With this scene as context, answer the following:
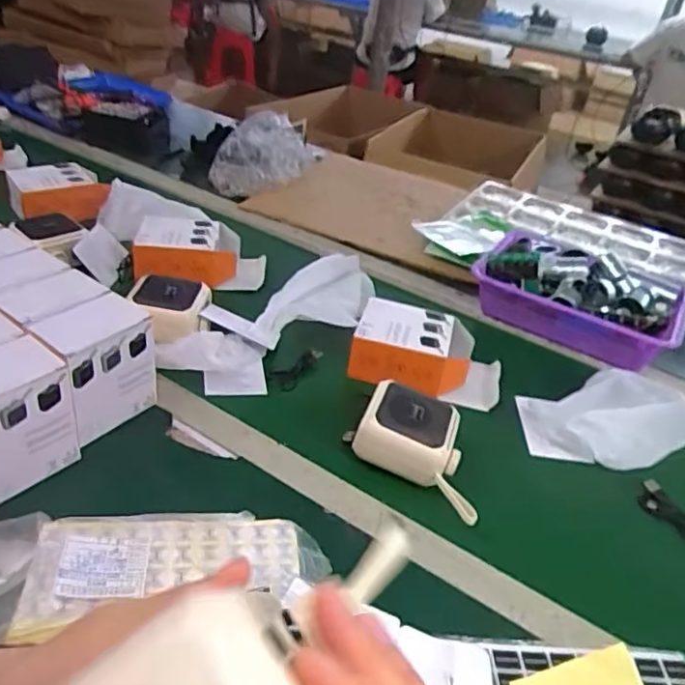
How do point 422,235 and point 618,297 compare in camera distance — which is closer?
point 618,297

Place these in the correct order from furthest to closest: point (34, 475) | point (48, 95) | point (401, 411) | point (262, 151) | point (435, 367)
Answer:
point (48, 95)
point (262, 151)
point (435, 367)
point (401, 411)
point (34, 475)

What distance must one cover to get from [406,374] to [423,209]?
0.563 meters

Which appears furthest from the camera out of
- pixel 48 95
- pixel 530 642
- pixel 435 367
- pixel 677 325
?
pixel 48 95

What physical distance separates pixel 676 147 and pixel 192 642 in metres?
2.570

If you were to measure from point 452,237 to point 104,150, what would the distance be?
2.442 ft

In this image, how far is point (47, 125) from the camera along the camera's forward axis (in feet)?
4.384

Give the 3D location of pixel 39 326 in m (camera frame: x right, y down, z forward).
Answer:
(-0.278, -0.015, 0.557)

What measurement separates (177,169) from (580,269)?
0.807 metres

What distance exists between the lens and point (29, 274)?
2.108 feet

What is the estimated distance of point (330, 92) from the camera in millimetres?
2486

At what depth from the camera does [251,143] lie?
1.204 m

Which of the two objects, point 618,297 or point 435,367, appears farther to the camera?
point 618,297

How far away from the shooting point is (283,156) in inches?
48.41

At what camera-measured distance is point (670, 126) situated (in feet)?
7.450

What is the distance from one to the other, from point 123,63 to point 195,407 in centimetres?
182.6

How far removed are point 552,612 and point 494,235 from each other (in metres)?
0.698

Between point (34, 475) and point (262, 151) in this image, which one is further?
point (262, 151)

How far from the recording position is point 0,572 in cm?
46.5

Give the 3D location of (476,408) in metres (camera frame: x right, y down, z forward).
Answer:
(0.160, 0.078, 0.742)

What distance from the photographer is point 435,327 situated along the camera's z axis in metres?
0.756

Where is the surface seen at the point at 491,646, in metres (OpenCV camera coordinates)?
(0.112, 0.230, 0.472)

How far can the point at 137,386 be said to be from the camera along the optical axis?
0.624m
